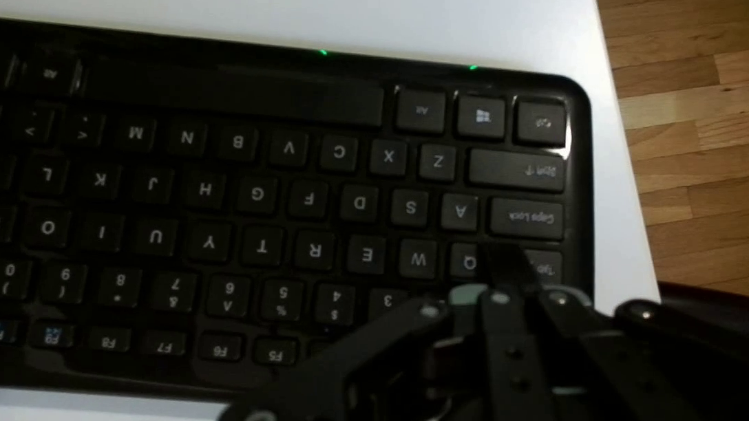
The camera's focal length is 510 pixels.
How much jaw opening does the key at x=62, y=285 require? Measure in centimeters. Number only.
1.5
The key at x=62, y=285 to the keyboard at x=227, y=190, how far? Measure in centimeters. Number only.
6.5
